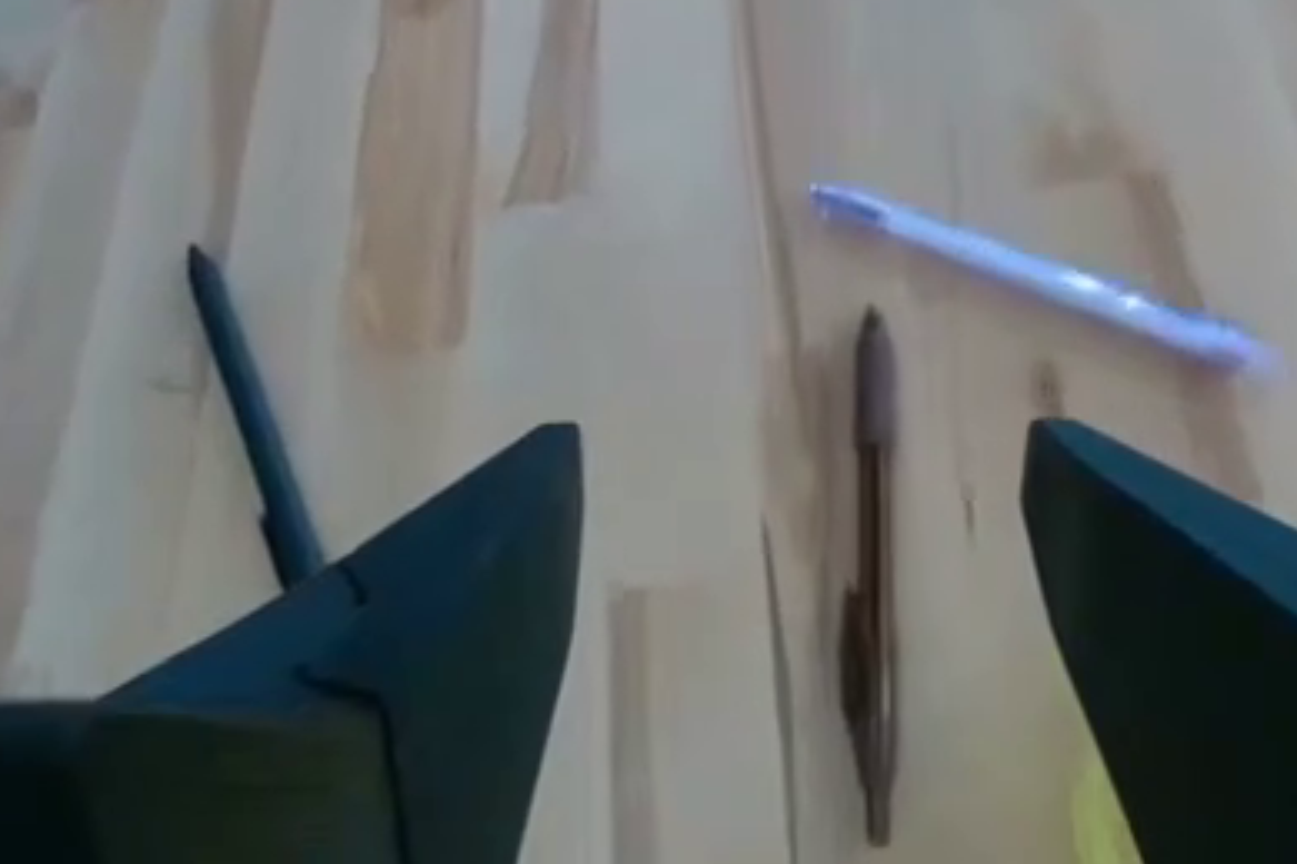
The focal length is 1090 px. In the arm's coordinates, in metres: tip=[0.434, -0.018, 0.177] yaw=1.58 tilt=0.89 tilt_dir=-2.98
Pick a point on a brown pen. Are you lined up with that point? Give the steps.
Brown pen: at (868, 605)
Going straight down, the gripper lands at: (913, 733)
Error right in the image ~ -0.009 m
Error up in the image ~ 0.031 m
Image right, in the arm's axes = (cos(yaw), sin(yaw)) = (cos(1.58), sin(1.58)) = (-0.009, 1.000)
Image up, in the arm's axes = (-sin(yaw), cos(yaw)) = (-1.000, -0.009)
Move = error right * image right + error up * image up = -0.009 * (-0.009, 1.000) + 0.031 * (-1.000, -0.009) = (-0.031, -0.009) m
Goal = tip + move = (0.434, -0.018) + (-0.031, -0.009) = (0.403, -0.027) m
Distance to move = sqrt((-0.031)**2 + (-0.009)**2) = 0.032 m
Lined up (within 0.02 m)? 0.032 >= 0.02, so no
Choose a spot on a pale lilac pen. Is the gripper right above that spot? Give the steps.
Pale lilac pen: at (1185, 331)
Going straight down, the gripper lands at: (913, 733)
Error right in the image ~ 0.084 m
Error up in the image ~ 0.101 m
Image right, in the arm's axes = (cos(yaw), sin(yaw)) = (cos(1.58), sin(1.58)) = (-0.009, 1.000)
Image up, in the arm's axes = (-sin(yaw), cos(yaw)) = (-1.000, -0.009)
Move = error right * image right + error up * image up = 0.084 * (-0.009, 1.000) + 0.101 * (-1.000, -0.009) = (-0.102, 0.083) m
Goal = tip + move = (0.434, -0.018) + (-0.102, 0.083) = (0.332, 0.065) m
Distance to move = sqrt((-0.102)**2 + 0.083**2) = 0.132 m
Lined up (within 0.02 m)? 0.132 >= 0.02, so no
